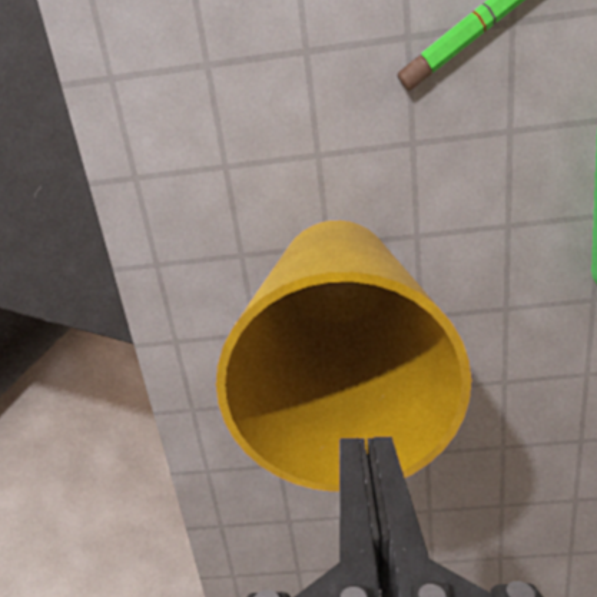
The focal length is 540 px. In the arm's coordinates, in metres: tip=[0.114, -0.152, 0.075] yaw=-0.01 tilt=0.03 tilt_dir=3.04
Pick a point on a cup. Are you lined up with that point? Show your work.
Cup: pixel (341, 361)
Where the gripper would land: (347, 284)
Offset right in the picture ~ -0.005 m
Offset up in the picture ~ -0.025 m
Picture right, in the arm's axes = (cos(yaw), sin(yaw)) = (cos(-0.01), sin(-0.01)) = (1.000, -0.010)
Picture up, in the arm's axes = (-sin(yaw), cos(yaw)) = (0.010, 1.000)
Move = offset right * picture right + offset up * picture up = -0.005 * (1.000, -0.010) + (-0.025) * (0.010, 1.000) = (-0.005, -0.025) m
New position = tip + move = (0.114, -0.152) + (-0.005, -0.025) = (0.109, -0.177) m
Length of the move = sqrt((-0.005)**2 + (-0.025)**2) = 0.025 m
Lined up (within 0.02 m)? 0.025 >= 0.02, so no
